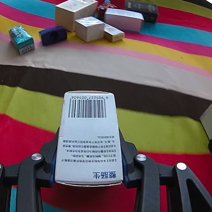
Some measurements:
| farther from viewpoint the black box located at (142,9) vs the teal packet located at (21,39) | black box |
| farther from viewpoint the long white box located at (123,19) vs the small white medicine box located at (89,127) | long white box |
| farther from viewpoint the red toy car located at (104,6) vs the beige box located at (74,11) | red toy car |
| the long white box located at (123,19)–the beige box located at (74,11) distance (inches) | 4.3 |
